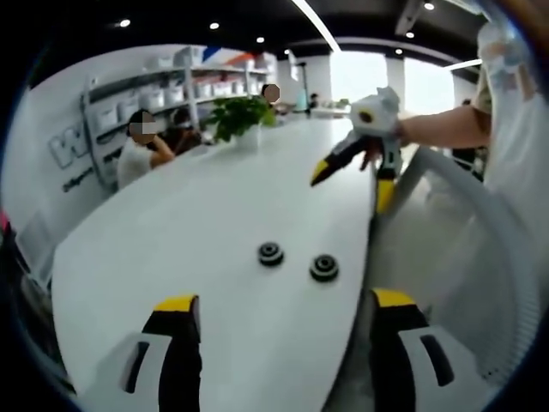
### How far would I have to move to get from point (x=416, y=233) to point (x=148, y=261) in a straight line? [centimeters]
51.2

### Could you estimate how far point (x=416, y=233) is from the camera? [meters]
0.230

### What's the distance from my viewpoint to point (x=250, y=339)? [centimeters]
18.8

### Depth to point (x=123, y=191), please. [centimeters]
72.4

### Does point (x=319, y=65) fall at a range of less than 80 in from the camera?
no

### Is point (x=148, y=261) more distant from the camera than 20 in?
no

